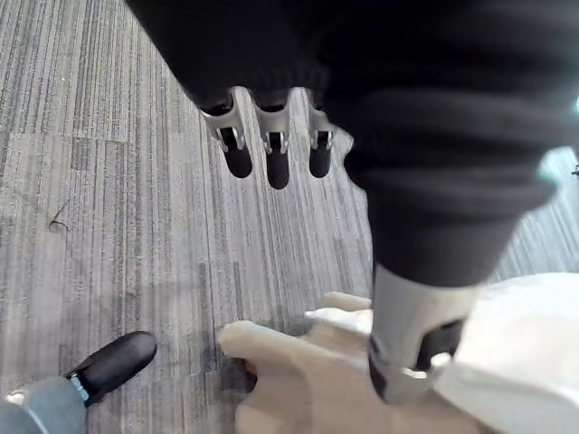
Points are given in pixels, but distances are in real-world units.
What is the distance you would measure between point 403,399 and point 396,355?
0.80 inches

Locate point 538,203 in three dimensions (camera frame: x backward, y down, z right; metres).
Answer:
(-0.051, -0.004, 0.045)

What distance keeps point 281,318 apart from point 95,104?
2.003 ft

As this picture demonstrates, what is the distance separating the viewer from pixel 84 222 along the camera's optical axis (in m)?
0.514

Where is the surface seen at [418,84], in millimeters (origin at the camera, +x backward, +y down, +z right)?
(-45, -23, 20)

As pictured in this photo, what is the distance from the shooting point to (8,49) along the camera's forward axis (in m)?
0.548

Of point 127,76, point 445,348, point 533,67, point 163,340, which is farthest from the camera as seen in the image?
point 127,76

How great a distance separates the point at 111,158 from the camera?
1.853 ft

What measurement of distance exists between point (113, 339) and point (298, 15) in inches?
23.25

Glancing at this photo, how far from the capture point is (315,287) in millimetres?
667

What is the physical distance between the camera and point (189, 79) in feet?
0.255

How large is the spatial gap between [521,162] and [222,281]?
23.02 inches

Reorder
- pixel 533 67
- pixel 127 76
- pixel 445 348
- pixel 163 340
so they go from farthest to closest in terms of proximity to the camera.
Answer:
pixel 127 76
pixel 163 340
pixel 445 348
pixel 533 67

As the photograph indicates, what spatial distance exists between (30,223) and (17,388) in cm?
26.6

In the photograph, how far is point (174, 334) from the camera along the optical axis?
520 millimetres

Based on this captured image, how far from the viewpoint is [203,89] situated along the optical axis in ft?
0.266

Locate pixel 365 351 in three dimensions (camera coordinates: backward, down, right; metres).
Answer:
(-0.291, 0.132, 0.070)

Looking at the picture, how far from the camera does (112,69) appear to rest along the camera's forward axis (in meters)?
0.623

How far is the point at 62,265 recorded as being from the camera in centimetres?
48.4

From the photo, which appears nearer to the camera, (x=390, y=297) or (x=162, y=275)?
(x=390, y=297)

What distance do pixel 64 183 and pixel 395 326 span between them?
66.0cm

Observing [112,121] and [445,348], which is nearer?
[445,348]

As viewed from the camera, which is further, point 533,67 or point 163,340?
point 163,340
